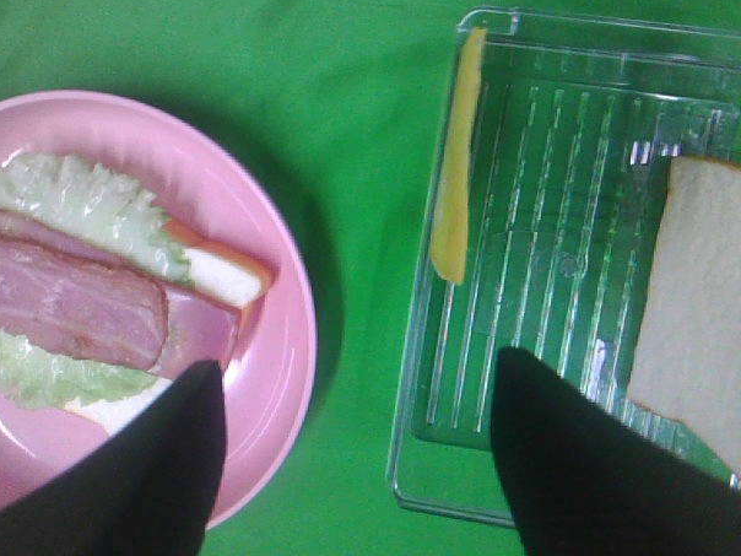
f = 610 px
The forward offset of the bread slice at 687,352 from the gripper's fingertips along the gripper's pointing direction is one hundred millimetres.
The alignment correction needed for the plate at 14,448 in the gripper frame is one hundred sixty-four millimetres left and one hundred thirty-five millimetres down.
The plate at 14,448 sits three hundred ten millimetres from the camera.
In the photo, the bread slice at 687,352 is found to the right of the gripper.
